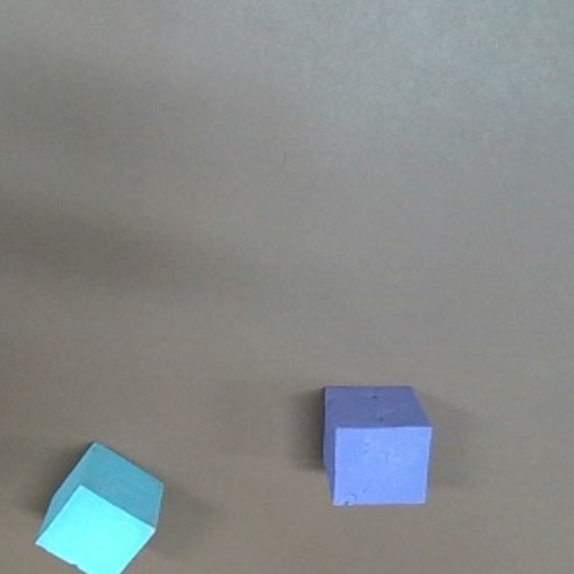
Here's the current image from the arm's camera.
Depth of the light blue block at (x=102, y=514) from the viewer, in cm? 51 centimeters.
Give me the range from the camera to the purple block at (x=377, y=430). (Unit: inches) 19 inches.
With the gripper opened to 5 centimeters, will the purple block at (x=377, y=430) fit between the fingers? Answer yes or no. No.
